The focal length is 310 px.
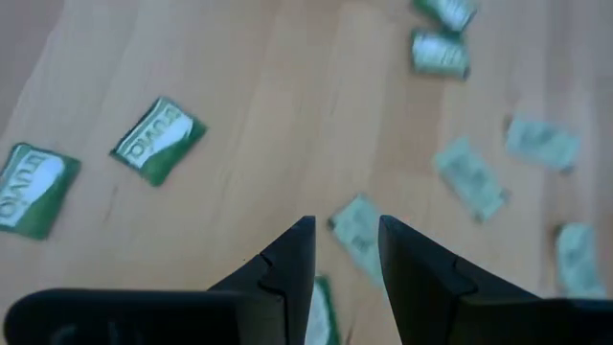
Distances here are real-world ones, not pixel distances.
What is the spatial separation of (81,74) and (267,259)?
213mm

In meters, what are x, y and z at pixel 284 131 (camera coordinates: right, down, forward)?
(-0.017, -0.031, 0.219)

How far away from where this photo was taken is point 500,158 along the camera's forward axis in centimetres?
24.4

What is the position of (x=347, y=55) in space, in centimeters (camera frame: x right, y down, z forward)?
(2.9, -9.4, 24.1)

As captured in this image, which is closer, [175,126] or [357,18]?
[175,126]

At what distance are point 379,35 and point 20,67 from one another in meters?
0.252

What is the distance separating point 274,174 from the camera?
0.211 meters

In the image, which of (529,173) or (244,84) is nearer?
(244,84)

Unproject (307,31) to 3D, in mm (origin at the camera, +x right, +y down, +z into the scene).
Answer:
(-1, -112, 240)

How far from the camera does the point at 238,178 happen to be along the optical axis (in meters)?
0.206

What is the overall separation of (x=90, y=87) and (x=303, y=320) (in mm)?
212

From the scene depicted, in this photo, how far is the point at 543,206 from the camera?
0.242 metres

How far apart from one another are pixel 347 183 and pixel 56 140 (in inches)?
7.46

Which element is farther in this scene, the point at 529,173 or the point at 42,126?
the point at 529,173

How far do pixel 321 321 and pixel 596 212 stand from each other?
24.0 cm

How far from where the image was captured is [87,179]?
191mm

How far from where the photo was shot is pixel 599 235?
0.804 feet

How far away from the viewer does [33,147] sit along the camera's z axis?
0.621ft

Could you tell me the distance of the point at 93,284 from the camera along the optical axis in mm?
179

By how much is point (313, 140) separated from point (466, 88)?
13.8 cm

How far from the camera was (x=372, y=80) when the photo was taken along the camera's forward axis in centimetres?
24.0
